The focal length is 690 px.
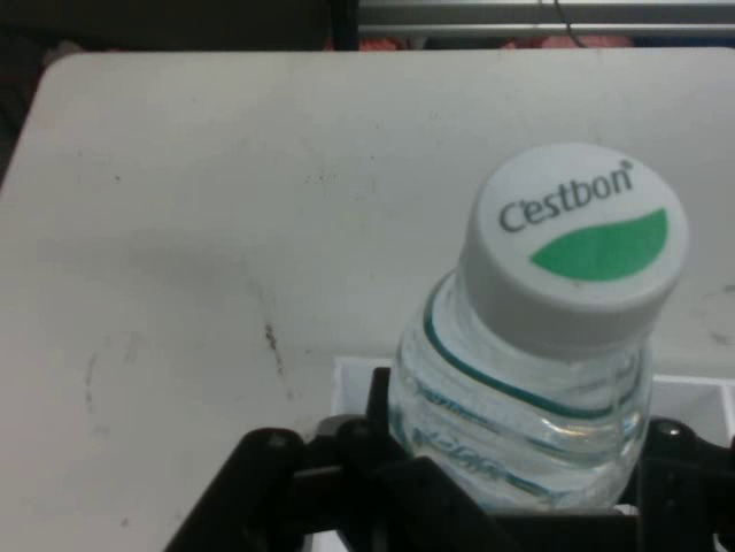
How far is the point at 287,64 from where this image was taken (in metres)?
0.600

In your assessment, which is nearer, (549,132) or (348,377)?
(348,377)

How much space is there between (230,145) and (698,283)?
0.360 meters

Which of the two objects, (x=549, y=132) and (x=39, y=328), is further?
(x=549, y=132)

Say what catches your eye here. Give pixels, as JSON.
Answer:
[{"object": "white cap", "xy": [573, 244]}]

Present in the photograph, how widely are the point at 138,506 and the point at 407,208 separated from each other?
10.59 inches

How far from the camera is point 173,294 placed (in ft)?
1.593

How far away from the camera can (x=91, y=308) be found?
48.3 centimetres

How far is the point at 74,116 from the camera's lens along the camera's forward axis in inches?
22.68

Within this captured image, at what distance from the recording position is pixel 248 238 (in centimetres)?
50.8

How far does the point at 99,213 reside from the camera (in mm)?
524

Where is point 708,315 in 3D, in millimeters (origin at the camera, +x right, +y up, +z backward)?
(225, -27, -465)

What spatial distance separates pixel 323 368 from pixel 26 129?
329 mm

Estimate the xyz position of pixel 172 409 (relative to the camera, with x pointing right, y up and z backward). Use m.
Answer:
(-0.124, -0.086, -0.443)

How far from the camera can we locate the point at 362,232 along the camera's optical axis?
1.662 feet

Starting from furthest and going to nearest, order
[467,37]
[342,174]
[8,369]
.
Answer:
[467,37] → [342,174] → [8,369]

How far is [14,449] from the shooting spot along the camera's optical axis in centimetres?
43.4

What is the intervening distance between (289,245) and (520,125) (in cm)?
20.9
